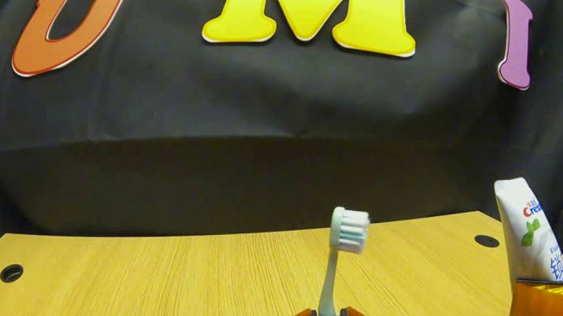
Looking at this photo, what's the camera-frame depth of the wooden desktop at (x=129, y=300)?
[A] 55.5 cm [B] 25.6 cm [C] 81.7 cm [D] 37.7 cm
[B]
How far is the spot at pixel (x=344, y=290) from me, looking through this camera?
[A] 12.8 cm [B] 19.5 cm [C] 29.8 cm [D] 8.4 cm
[C]
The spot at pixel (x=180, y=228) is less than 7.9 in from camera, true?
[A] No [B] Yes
[A]
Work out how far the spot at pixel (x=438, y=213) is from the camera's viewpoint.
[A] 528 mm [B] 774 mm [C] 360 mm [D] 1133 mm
[A]
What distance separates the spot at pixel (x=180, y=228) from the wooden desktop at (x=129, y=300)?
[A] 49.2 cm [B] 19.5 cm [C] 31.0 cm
[B]
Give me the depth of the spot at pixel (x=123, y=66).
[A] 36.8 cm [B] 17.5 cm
[A]
